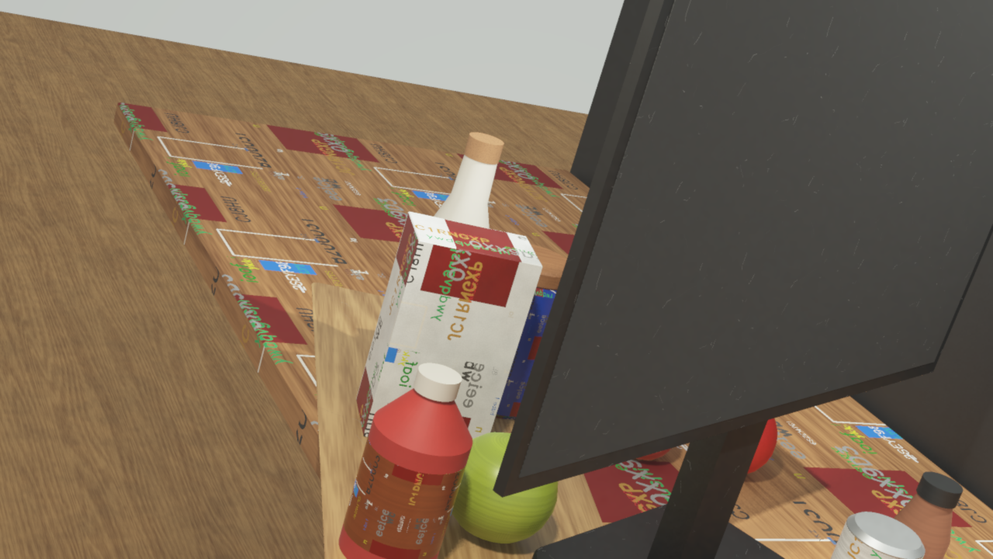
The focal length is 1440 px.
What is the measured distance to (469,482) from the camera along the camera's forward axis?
102.4 cm

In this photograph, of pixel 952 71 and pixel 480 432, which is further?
pixel 480 432

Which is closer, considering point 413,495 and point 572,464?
point 572,464

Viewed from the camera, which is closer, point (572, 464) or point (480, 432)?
point (572, 464)

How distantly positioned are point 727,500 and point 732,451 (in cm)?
5.0

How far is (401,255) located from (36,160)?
296.6cm

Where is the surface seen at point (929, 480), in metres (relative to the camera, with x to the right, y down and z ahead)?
(0.313, 0.145, 1.042)

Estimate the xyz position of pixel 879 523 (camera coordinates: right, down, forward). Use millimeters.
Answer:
(252, 161, 951)

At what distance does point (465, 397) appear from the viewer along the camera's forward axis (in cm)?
115.6

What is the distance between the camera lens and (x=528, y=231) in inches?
70.47

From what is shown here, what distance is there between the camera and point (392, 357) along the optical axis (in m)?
1.131

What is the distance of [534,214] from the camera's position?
186.6 centimetres

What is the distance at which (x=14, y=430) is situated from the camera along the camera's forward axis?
255.9 centimetres

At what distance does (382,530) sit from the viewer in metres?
0.961

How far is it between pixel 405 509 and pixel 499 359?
0.223m

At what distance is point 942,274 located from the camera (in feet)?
3.783

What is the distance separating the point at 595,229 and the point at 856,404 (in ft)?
2.864

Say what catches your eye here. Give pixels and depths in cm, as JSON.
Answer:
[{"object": "box", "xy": [451, 315], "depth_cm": 112.6}]
